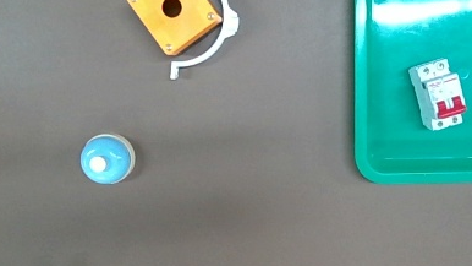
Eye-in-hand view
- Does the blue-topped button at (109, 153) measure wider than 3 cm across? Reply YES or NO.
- YES
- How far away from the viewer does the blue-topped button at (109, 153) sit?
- ~22.6 in
